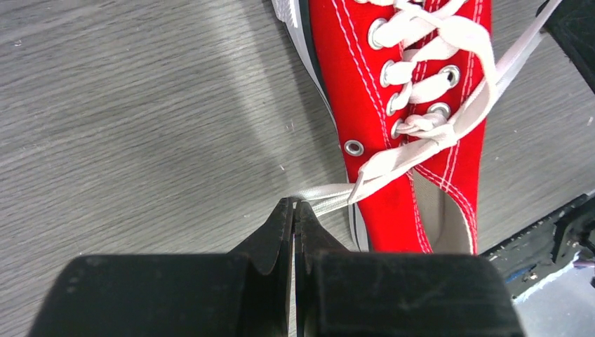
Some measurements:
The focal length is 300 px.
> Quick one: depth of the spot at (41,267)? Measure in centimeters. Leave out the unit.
13.3
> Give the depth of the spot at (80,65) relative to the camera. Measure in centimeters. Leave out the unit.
10.9
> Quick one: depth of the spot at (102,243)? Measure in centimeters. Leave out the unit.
14.0
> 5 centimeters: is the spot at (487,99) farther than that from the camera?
yes
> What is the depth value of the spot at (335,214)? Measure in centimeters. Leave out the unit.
19.3
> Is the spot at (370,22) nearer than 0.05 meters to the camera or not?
no
